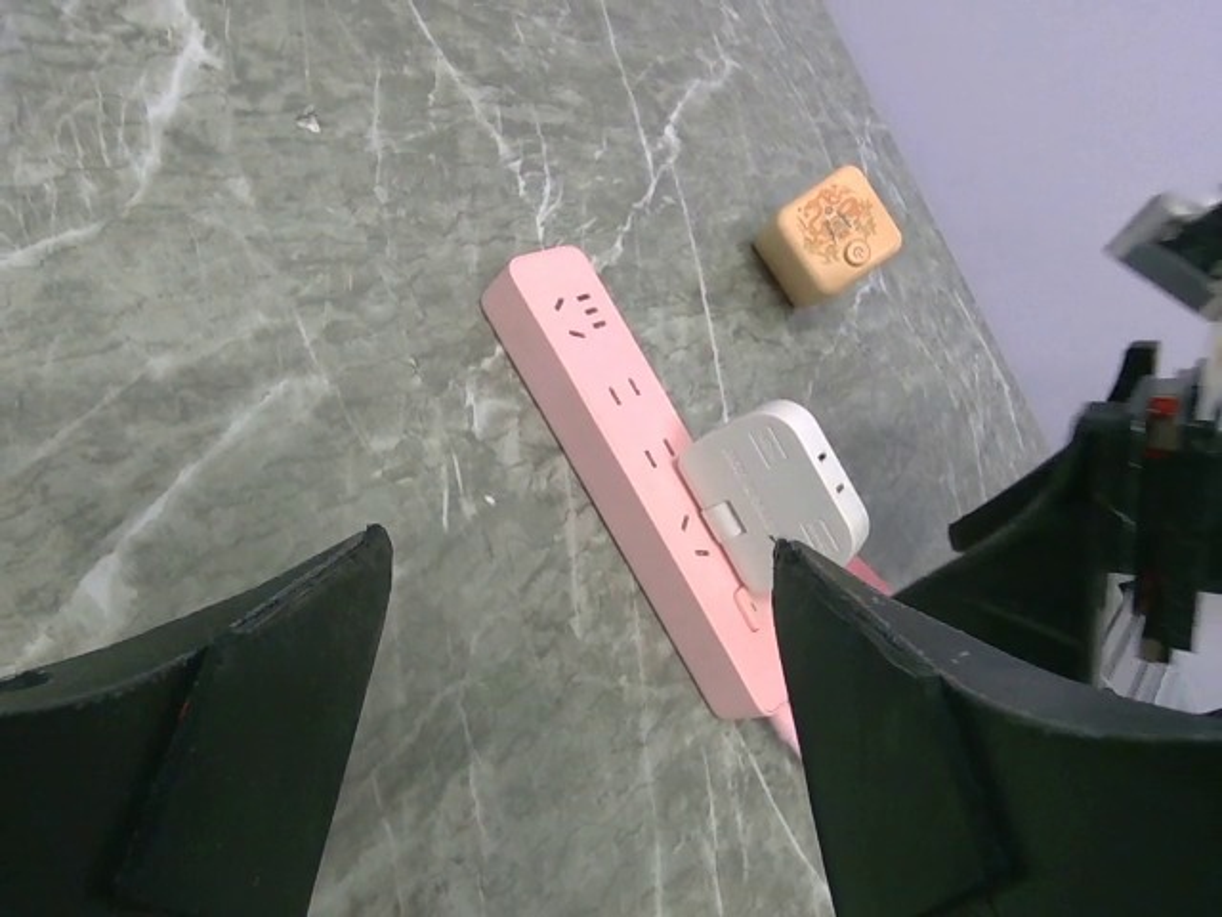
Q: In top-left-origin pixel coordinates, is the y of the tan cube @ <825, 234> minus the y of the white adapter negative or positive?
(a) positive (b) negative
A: b
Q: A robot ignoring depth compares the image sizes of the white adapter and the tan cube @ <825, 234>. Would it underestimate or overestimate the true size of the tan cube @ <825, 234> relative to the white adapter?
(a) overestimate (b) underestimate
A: b
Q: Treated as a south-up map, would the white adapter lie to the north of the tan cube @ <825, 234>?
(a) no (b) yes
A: b
